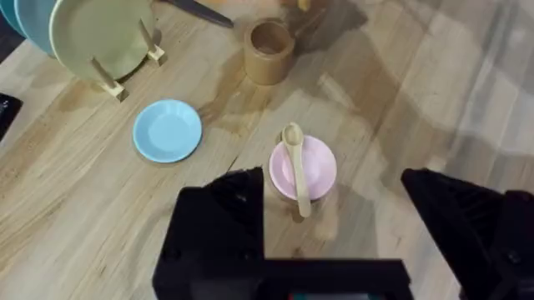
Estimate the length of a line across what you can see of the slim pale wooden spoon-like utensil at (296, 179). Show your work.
Real span ≈ 11.0 cm
Opposite edges: (291, 122), (300, 215)
Apparent span = √((300 - 291)² + (215 - 122)²) = 93 px
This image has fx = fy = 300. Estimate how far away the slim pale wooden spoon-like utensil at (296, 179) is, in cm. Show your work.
Distance = focal length · real span / apparent span = 300 · 11.0 / 93 = 35.5 cm
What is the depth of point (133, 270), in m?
0.32
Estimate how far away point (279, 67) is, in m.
0.36
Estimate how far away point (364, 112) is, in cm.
39.0
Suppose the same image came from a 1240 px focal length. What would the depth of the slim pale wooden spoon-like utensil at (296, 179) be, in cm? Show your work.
Distance = focal length · real span / apparent span = 1240 · 11.0 / 93 = 146.7 cm
